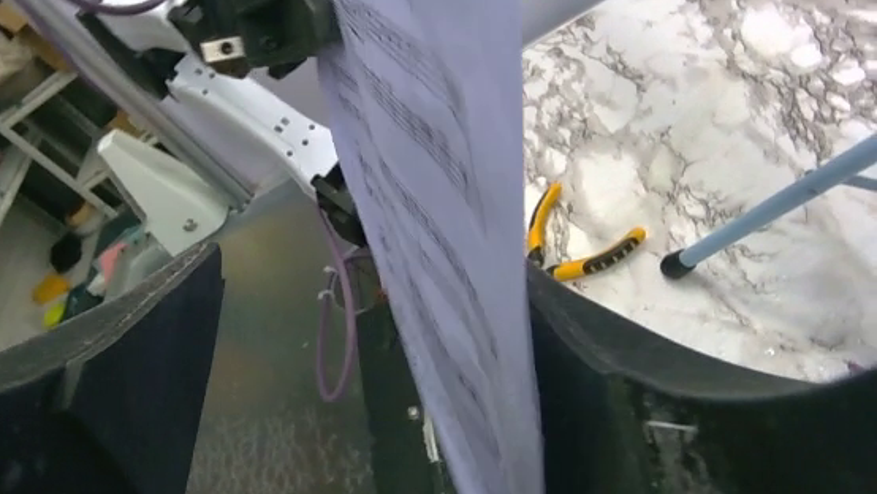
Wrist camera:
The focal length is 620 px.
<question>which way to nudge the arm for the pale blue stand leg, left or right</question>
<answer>Right</answer>
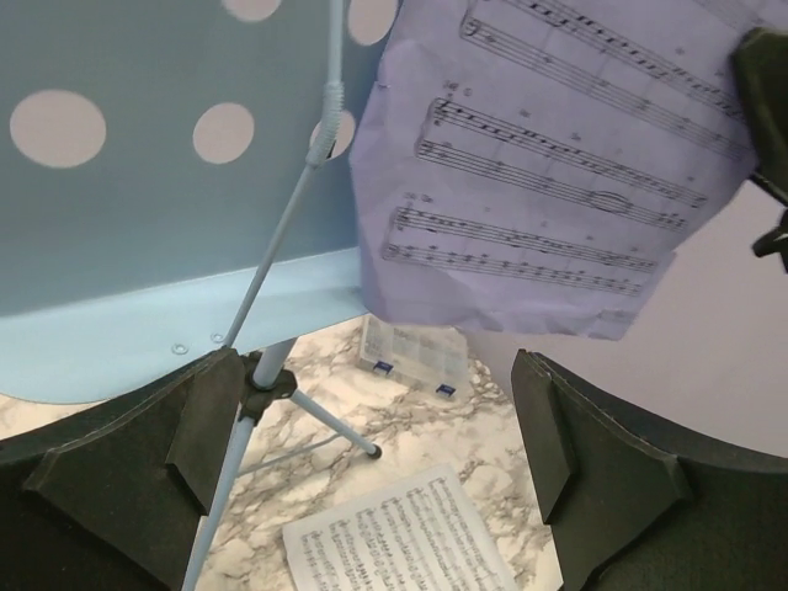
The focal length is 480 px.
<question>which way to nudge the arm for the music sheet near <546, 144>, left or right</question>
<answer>Right</answer>
